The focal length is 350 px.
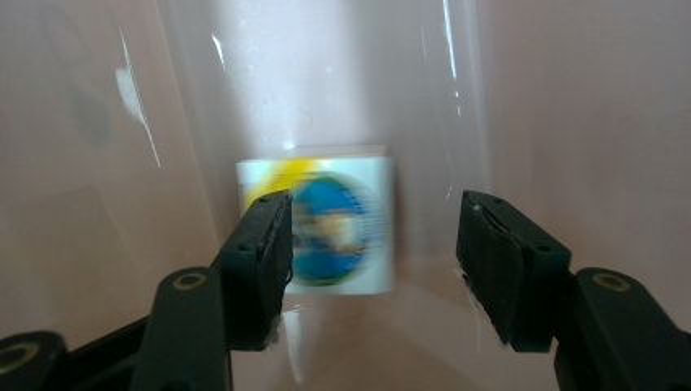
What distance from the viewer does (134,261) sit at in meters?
0.186

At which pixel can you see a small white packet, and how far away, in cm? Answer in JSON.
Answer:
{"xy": [326, 224], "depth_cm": 15.2}

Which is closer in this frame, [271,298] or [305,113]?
[271,298]

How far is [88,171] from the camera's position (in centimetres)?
17.5

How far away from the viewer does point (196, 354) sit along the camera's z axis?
0.051 meters

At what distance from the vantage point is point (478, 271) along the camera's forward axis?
91 millimetres

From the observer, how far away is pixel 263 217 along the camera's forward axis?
0.088 m

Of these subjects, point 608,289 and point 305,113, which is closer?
point 608,289

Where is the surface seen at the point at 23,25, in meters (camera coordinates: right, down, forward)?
(-0.145, -0.078, 0.160)

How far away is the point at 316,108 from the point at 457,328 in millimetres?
142

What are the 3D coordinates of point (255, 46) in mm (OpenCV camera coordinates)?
(-41, -69, 161)

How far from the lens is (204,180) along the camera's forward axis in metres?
0.174

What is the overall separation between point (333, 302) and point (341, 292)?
38 mm

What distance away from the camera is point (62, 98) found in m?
0.167

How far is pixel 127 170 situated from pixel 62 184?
34 mm

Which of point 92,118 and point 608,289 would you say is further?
point 92,118

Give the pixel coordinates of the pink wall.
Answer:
[571, 123]

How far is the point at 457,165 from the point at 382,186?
0.047 metres

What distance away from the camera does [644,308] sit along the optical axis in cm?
6.0
